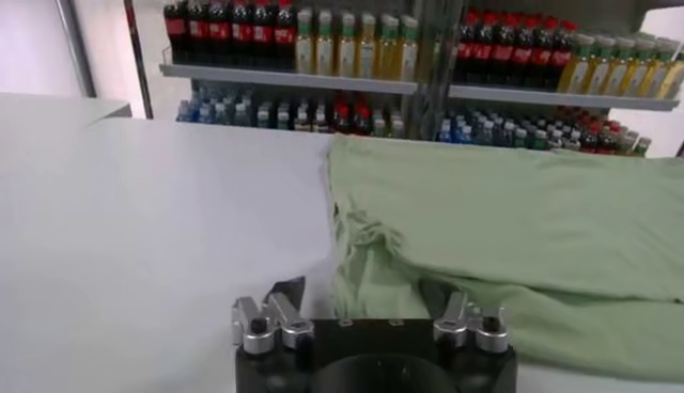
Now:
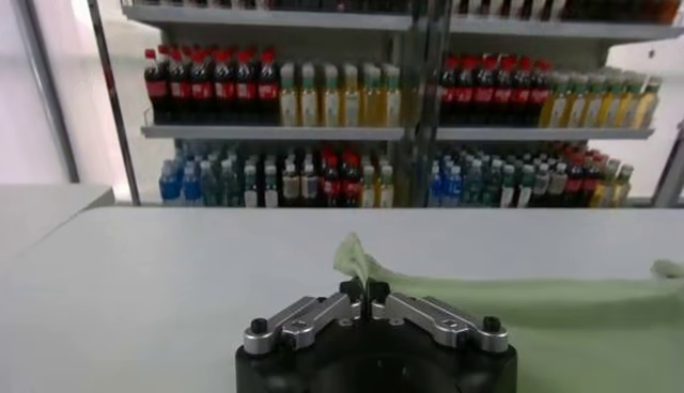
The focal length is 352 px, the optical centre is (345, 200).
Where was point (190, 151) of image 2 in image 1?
[207, 94]
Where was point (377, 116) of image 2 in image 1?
[392, 69]
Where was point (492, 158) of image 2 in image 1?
[505, 121]
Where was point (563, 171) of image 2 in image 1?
[577, 139]
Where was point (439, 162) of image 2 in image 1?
[451, 122]
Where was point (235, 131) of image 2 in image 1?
[250, 75]
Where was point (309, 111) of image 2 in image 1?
[324, 59]
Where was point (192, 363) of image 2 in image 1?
[190, 227]
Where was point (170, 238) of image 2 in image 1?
[179, 143]
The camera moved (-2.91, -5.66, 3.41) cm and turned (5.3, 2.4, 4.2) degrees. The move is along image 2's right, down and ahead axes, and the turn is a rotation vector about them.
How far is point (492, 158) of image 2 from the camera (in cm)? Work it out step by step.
Same point in image 1: (505, 121)
Lens distortion: small
Without the rotation = (505, 121) rotated by (-5.3, -2.4, -4.2) degrees = (480, 145)
Disparity in y = 145 − 158 = -13 px
Pixels from centre = 145 − 200 = -55 px
Depth = (focal length × move down − pixels from centre × move ahead) ÷ disparity = (352 × (-5.66) − (-55) × 3.41) ÷ (-13) = (-1992.32 − (-187.55)) ÷ (-13) = -1804.77 ÷ (-13) = 138.8 cm
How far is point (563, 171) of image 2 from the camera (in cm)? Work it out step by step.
Same point in image 1: (577, 139)
Lens distortion: small
Without the rotation = (577, 139) rotated by (-5.3, -2.4, -4.2) degrees = (550, 158)
Disparity in x = 550 − 563 = -13 px
Pixels from centre = 550 − 345 = 205 px
Depth = (focal length × move right − pixels from centre × move ahead) ÷ disparity = (352 × (-2.91) − 205 × 3.41) ÷ (-13) = (-1024.32 − 699.05) ÷ (-13) = -1723.37 ÷ (-13) = 132.6 cm
